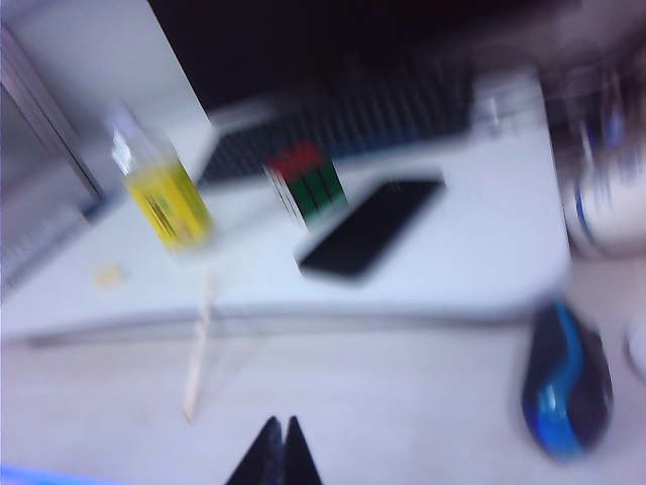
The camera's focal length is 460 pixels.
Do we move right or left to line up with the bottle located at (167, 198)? left
